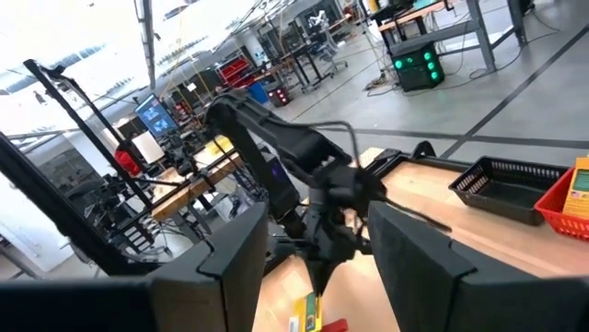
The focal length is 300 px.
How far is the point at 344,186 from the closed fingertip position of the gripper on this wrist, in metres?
0.330

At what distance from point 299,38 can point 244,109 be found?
522.9 centimetres

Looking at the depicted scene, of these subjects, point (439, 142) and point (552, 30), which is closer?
point (439, 142)

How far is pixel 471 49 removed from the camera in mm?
3673

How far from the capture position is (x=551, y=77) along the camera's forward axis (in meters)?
2.572

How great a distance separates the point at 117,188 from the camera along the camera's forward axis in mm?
2296

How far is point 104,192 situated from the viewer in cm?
216.3

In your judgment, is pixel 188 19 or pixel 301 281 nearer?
pixel 301 281

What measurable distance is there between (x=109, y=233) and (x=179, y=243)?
1.533m

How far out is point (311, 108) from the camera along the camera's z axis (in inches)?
213.79

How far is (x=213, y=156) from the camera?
7.738 feet

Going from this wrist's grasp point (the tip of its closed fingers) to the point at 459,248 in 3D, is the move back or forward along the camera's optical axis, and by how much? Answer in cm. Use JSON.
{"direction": "back", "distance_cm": 4.0}

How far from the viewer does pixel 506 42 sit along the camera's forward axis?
12.205ft

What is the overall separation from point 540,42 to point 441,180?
3.653m

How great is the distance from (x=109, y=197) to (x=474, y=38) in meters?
4.190

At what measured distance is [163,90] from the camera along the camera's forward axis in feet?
15.930

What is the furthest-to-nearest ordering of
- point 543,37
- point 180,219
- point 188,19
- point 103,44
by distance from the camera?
1. point 188,19
2. point 103,44
3. point 543,37
4. point 180,219

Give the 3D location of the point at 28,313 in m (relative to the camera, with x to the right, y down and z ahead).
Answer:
(-0.031, 0.017, 0.035)

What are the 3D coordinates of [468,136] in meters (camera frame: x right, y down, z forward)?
(1.456, -0.223, 2.460)

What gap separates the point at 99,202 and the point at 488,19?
4.607 metres

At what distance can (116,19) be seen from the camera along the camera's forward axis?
3643 mm

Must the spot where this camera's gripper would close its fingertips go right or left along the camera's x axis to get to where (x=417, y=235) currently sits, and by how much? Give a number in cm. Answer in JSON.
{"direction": "right", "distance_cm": 2.1}

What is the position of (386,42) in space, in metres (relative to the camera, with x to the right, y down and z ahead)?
(1.275, -1.655, 4.080)

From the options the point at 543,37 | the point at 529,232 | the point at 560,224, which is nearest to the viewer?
the point at 560,224

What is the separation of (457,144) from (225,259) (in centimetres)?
276.6

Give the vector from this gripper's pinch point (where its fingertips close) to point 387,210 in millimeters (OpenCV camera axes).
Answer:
(20, -3, -13)

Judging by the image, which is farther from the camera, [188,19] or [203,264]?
[188,19]
